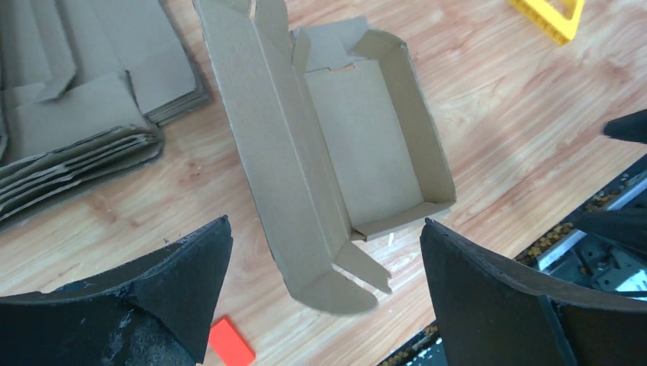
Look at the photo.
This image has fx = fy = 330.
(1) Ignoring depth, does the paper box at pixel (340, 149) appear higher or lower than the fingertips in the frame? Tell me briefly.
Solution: In the frame, the paper box at pixel (340, 149) appears higher than the fingertips.
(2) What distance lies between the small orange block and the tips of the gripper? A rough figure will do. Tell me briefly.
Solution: Estimated at 232 millimeters.
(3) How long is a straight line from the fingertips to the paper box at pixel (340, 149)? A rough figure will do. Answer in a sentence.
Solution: The gap is 219 millimeters.
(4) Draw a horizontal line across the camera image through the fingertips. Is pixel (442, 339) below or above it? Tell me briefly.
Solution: Pixel (442, 339) appears below the fingertips in the camera image.
